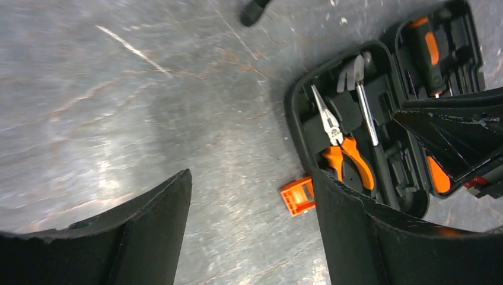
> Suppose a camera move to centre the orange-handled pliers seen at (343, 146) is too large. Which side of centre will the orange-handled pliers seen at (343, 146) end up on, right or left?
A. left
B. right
A. left
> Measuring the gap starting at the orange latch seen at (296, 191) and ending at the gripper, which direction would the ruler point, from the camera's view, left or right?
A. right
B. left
B. left
